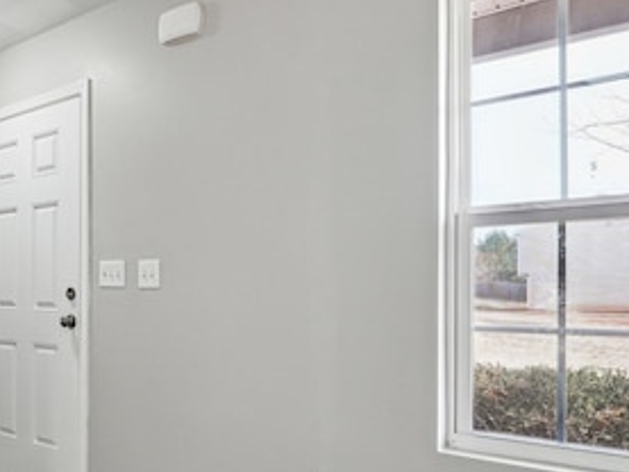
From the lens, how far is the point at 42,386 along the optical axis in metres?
3.02

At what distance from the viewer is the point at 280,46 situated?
245cm

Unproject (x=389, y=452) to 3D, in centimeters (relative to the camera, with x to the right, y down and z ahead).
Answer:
(23, 71, 214)

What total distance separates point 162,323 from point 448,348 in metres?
1.16

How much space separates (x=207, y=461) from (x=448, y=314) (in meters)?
1.09

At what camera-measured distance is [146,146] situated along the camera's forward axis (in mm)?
2762

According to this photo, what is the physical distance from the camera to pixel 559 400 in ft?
6.63

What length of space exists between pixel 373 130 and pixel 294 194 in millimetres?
342

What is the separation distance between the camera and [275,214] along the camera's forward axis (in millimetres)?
2407

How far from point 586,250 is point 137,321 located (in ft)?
5.53

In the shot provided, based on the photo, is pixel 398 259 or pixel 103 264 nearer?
pixel 398 259

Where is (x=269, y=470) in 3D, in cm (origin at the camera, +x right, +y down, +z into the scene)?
(-17, 87, 233)

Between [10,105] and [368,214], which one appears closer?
[368,214]

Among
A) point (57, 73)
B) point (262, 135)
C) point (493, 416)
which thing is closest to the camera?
point (493, 416)

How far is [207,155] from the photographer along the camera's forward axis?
2588 mm

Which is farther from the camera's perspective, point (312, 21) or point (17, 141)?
point (17, 141)

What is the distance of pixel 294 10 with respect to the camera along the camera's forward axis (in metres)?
2.44

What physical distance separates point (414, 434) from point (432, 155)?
0.87 metres

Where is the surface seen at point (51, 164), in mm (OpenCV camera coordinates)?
(-1320, -368, 3081)

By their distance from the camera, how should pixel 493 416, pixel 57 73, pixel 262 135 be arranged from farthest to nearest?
pixel 57 73 → pixel 262 135 → pixel 493 416

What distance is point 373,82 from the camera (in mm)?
2266

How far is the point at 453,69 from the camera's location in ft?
7.25

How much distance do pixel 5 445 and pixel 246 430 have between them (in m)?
1.63
